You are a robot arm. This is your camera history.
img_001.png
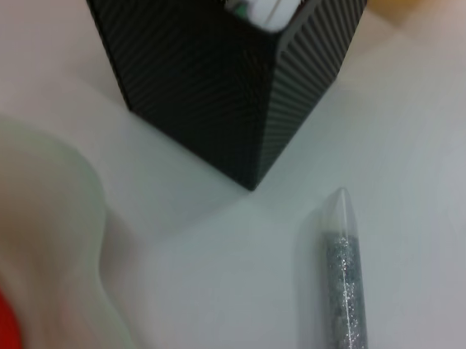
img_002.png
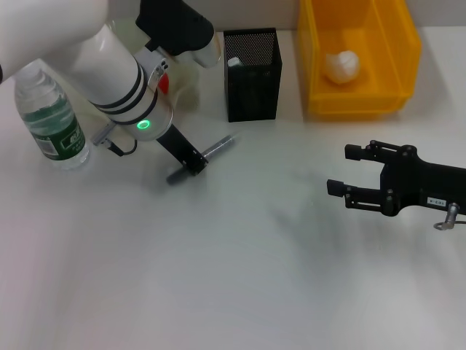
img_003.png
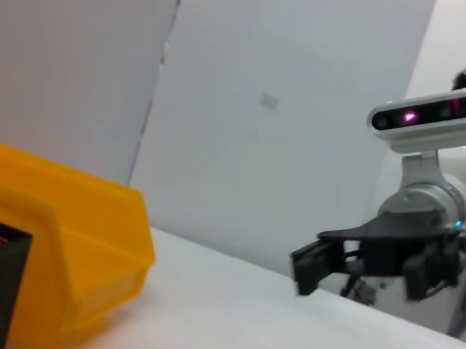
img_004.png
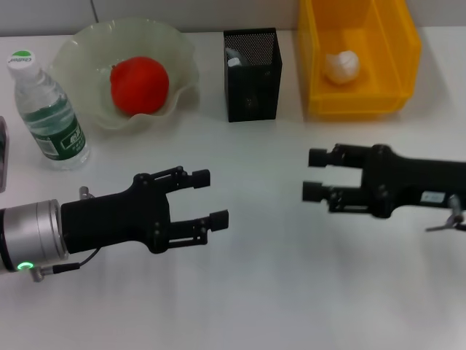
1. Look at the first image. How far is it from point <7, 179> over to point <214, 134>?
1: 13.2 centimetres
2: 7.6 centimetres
2
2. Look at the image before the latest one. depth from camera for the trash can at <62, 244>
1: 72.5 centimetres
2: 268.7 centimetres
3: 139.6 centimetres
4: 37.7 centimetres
4
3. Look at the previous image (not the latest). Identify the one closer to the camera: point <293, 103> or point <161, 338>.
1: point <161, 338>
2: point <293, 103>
1
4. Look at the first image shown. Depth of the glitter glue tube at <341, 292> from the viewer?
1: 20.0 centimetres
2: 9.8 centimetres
1
